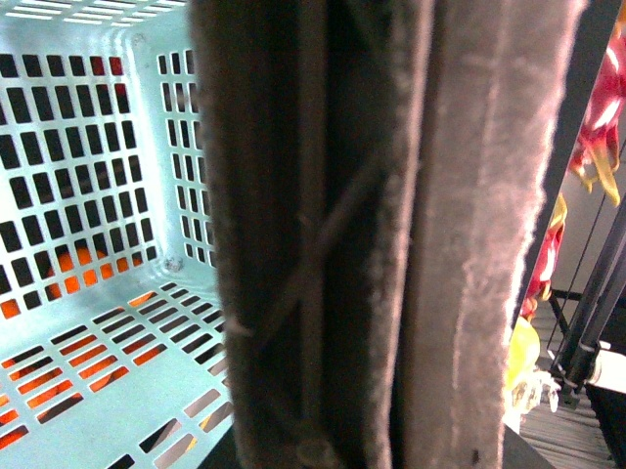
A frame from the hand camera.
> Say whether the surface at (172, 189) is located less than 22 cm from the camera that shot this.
no
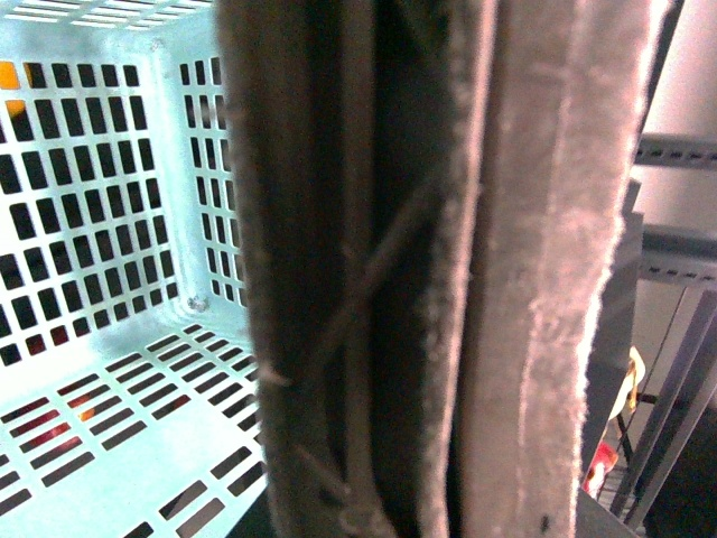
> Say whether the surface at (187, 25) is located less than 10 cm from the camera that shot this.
no
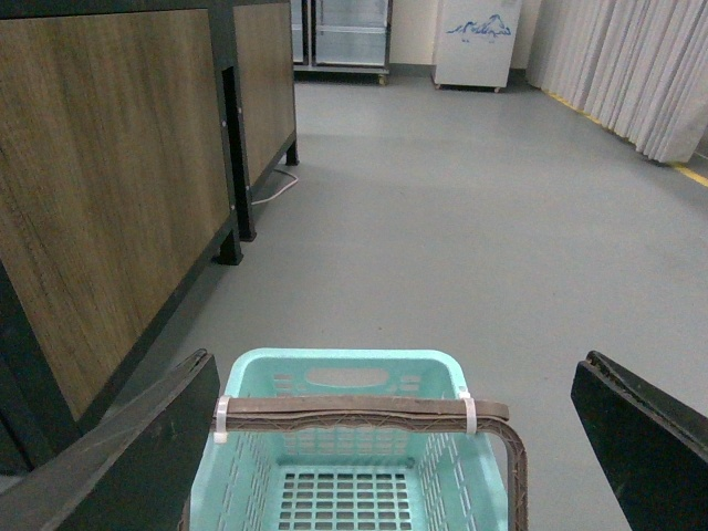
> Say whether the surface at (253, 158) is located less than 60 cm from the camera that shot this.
no
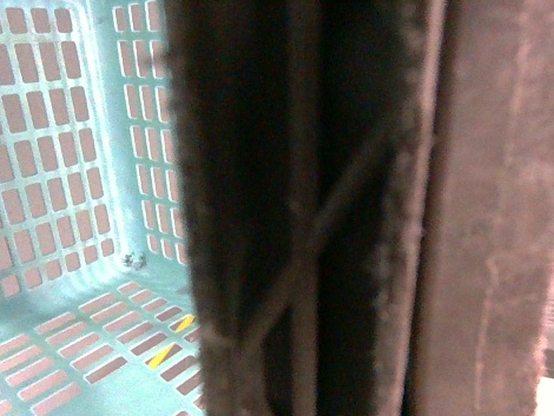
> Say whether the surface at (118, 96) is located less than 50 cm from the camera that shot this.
yes
